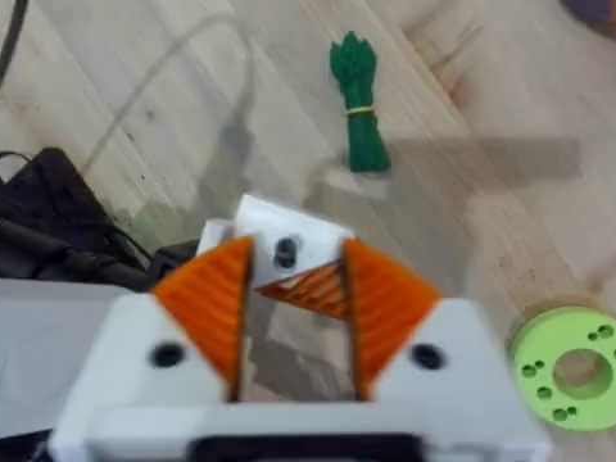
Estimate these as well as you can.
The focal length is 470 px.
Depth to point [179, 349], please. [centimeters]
11.1
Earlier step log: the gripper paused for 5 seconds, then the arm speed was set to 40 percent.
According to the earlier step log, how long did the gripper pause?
5 seconds
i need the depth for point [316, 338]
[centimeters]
39.3
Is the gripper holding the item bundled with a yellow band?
No, the banded bundle lies on the surface away from the gripper's fingers.
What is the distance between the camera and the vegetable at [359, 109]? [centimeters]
33.9
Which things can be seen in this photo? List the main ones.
Gripper with orange fingers, green bundle, lime green disc, wooden surface, black equipment
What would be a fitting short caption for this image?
Robot gripper above a wooden work surface
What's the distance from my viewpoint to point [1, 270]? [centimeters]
22.5
